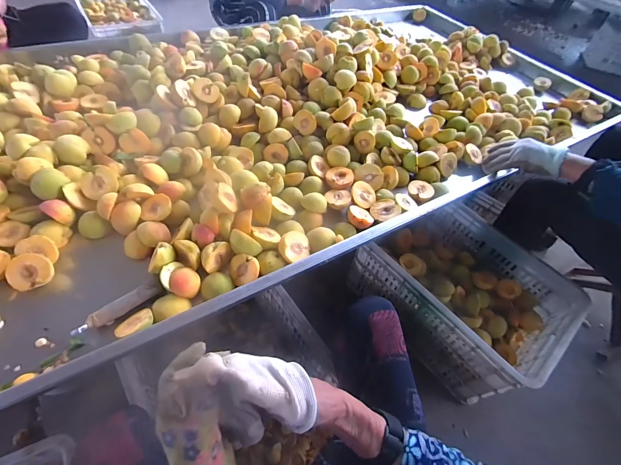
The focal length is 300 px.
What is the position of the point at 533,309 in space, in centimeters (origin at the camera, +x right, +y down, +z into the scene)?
(66.7, 23.0, 89.7)

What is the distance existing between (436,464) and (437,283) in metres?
0.608

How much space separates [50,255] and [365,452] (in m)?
0.618

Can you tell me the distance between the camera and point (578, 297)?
79.6 centimetres

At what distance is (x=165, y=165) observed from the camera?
0.684m

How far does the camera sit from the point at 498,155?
762 mm

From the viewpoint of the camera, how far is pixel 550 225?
83.2cm

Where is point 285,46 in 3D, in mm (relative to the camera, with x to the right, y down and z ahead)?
(-81, -593, 957)

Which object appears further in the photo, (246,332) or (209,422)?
(246,332)

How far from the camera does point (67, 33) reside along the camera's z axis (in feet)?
4.417

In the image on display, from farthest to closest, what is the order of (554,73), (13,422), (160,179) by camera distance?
1. (554,73)
2. (13,422)
3. (160,179)

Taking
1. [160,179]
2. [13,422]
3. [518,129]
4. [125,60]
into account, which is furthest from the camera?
[125,60]

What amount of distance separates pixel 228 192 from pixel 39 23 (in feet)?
4.752

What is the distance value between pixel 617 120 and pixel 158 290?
1.394 m

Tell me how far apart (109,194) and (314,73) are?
2.113 feet

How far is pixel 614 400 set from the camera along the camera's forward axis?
887 millimetres

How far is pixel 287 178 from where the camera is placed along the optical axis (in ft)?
2.316

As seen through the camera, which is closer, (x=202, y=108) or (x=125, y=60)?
(x=202, y=108)

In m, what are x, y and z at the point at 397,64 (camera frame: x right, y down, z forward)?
(0.306, -0.590, 1.054)

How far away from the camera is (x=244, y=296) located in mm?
507

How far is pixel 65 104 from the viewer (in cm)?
84.4

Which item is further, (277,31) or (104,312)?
(277,31)

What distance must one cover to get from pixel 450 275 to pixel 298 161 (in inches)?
23.37
